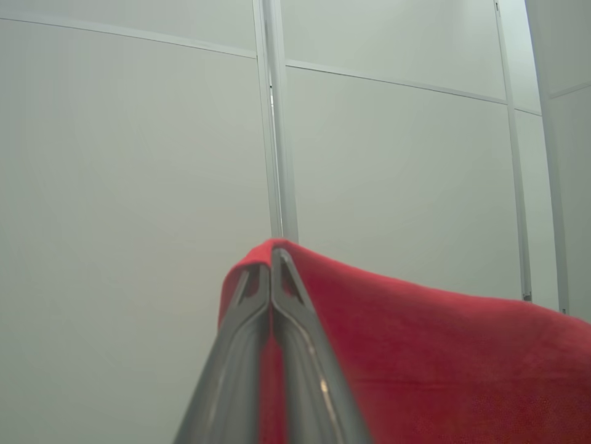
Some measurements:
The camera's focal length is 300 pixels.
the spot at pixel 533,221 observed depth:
115.6 cm.
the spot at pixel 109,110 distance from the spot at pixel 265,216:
38.2 cm.
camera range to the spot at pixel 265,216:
70.2 cm.
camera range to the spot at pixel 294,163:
74.5 cm.
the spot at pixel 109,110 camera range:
54.5 cm.
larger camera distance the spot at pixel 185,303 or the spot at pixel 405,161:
The spot at pixel 405,161.
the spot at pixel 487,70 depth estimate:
110.8 cm.
